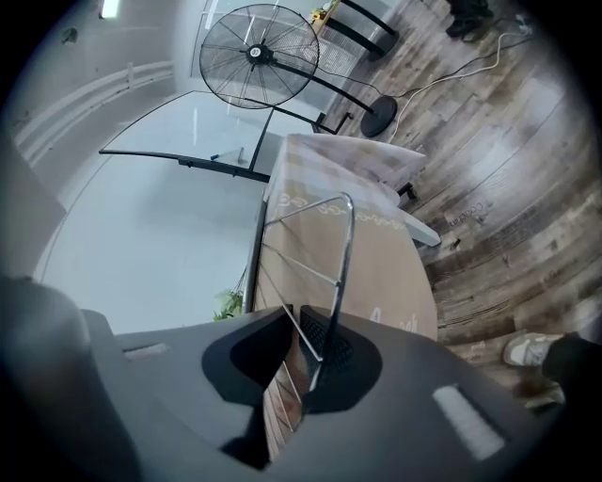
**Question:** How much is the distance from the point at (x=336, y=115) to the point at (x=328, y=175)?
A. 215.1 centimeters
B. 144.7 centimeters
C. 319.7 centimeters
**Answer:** A.

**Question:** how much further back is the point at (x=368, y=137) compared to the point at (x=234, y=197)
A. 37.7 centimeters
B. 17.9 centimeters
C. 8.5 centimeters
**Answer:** B.

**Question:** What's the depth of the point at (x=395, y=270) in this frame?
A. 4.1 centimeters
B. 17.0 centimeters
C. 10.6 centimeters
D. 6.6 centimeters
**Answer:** B.

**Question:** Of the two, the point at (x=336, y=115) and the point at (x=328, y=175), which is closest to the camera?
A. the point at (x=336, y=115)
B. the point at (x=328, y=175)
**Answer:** B.

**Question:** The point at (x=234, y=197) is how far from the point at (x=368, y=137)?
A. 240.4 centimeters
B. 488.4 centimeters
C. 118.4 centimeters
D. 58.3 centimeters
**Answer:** C.

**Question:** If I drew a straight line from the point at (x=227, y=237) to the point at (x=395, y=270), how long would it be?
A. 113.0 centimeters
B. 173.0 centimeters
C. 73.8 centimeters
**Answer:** C.

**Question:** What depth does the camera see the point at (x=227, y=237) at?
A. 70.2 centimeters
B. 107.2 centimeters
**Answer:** A.

